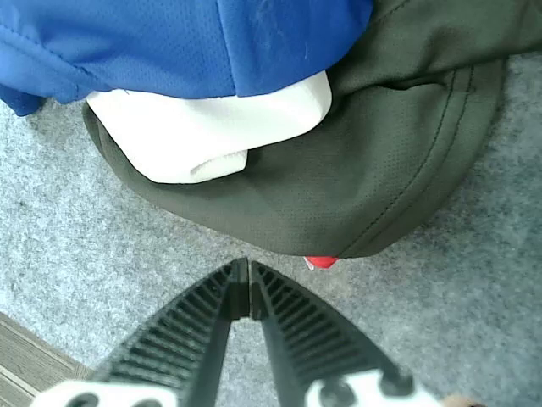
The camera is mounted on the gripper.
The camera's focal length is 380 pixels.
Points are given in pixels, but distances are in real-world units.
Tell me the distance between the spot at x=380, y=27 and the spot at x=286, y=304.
Somewhere around 107 millimeters.
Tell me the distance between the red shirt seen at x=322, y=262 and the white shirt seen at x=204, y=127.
Somewhere around 75 millimeters.
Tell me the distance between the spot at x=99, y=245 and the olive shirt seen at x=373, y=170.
Somewhere around 173 millimeters.
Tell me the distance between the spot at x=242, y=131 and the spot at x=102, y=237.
Somewhere around 135 millimeters.
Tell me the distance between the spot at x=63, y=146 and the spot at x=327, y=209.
Somewhere around 180 millimeters.
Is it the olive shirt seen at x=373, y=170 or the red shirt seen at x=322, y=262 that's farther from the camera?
Farther: the red shirt
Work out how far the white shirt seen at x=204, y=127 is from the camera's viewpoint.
The depth is 142 millimeters.
